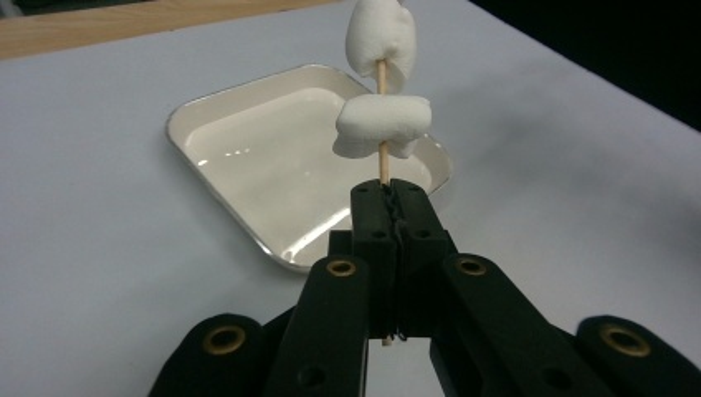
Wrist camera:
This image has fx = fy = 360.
Query: I need the actual distance from pixel column 214, row 215 to pixel column 184, row 315, not the on-screen one.
Result: Somewhere around 6.0cm.
Query: I need the actual distance from pixel column 232, row 245 to pixel column 217, row 227, not the on-screen one.
Result: Somewhere around 1.5cm.
Query: I need the actual distance from pixel column 187, row 106 to pixel column 40, row 202, not the on-screen one.
Result: Somewhere around 9.7cm.
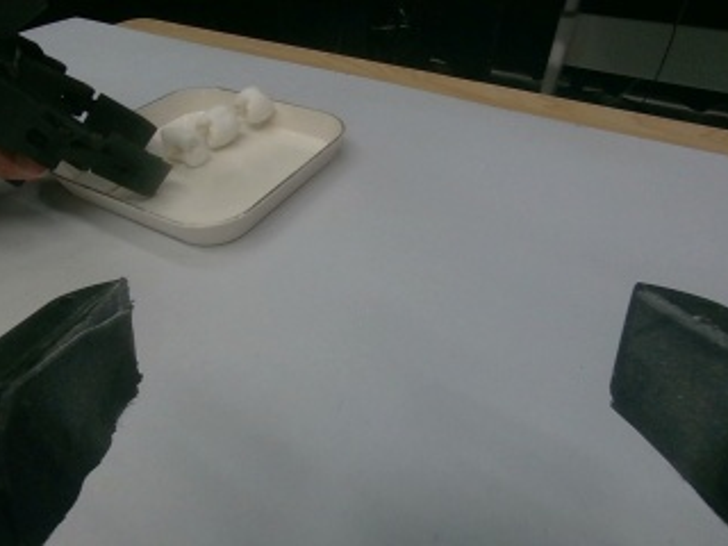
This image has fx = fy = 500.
Query: I need the actual distance from pixel column 563, row 60 to pixel column 590, row 117, not the on-screen one.
Result: Somewhere around 133.4cm.
Query: I need the actual distance from pixel column 146, row 340 to pixel column 349, row 472, not the on-screen one.
Result: Somewhere around 10.5cm.
Query: I need the actual distance from pixel column 601, row 435 to pixel column 494, row 114, not the on-screen one.
Result: Somewhere around 27.5cm.
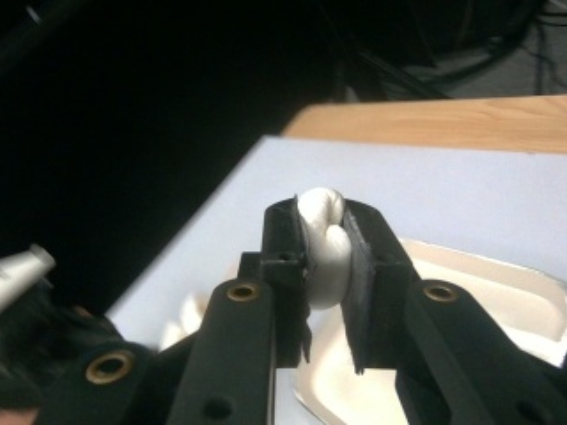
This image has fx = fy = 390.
Query: I need the actual distance from pixel column 436, row 259 to pixel column 472, row 248, not the on-screen one.
Result: Somewhere around 2.8cm.
Query: I need the actual distance from pixel column 213, row 46 to pixel column 518, row 140, not the on-screen one.
Result: Somewhere around 65.0cm.
Query: I need the actual distance from pixel column 420, row 73 to pixel column 254, row 98, not the on-screen one.
Result: Somewhere around 99.7cm.
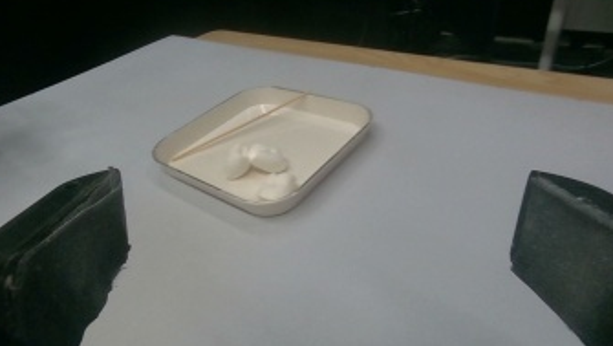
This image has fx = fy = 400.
Query: I need the actual distance from pixel column 396, row 28 to pixel column 482, row 160, not the on-screen one.
Result: Somewhere around 157.3cm.
Query: I need the actual distance from pixel column 37, row 54 to pixel column 187, row 86, not the on-screen one.
Result: Somewhere around 40.8cm.
Query: I need the actual distance from pixel column 491, row 19 to pixel column 319, row 310, not the on-screen one.
Result: Somewhere around 171.2cm.
